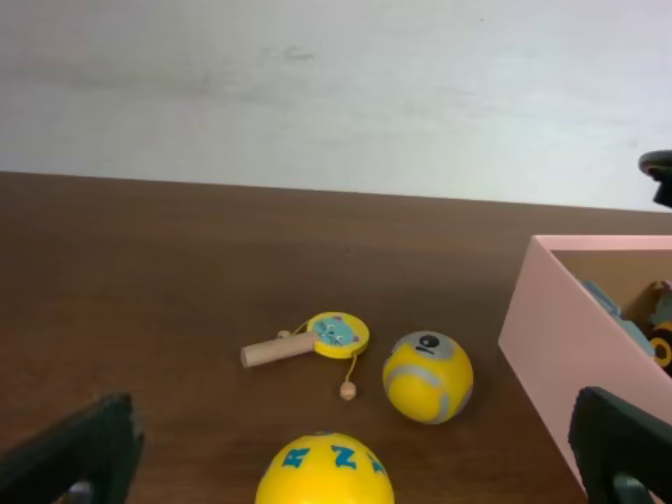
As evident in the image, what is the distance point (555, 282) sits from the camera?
0.951 feet

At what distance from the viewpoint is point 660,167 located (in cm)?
20.1

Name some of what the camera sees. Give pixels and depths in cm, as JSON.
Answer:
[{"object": "box wall", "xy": [583, 349], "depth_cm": 26.6}, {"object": "lettered ball", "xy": [325, 473], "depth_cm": 19.6}]

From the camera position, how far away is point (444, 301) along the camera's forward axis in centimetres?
41.8

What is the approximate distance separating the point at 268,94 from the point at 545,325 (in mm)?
417

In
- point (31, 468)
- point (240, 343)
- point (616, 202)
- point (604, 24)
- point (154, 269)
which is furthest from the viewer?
point (616, 202)

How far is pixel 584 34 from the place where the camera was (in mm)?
523

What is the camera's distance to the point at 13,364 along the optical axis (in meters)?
0.32

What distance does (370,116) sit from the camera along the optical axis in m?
0.57

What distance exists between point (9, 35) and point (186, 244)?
12.57 inches

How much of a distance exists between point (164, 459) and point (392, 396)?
0.458 feet

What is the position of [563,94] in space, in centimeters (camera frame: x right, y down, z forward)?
(28.8, -19.9, 55.8)

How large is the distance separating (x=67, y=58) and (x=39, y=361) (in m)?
0.38

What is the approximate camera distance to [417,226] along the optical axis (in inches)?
21.44

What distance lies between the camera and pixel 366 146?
0.59 meters

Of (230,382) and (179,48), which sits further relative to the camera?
(179,48)

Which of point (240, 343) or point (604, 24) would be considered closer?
point (240, 343)

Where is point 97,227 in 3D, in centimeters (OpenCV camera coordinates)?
(-25.1, -2.6, 49.2)
